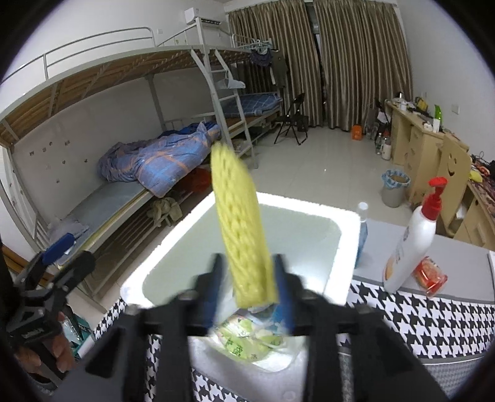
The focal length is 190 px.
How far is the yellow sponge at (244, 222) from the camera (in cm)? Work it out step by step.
Actual size ≈ 2.7 cm
Opposite edges: (220, 228), (260, 219)
Size in pixels = √((260 - 220)² + (228 - 219)²) = 41 px
Depth = focal length · actual size / size in pixels = 190 · 2.7 / 41 = 12.5 cm
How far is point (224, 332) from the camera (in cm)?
20.0
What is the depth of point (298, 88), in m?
2.94
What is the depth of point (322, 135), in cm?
287.2
